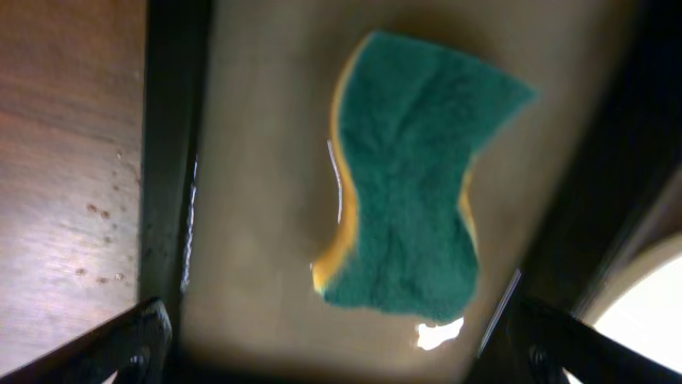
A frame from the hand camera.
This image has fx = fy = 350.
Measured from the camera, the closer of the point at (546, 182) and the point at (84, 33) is the point at (84, 33).
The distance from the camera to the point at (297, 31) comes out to 14.5 centimetres.
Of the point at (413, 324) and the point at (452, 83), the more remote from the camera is the point at (413, 324).
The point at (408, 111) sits 13.0 centimetres from the camera.
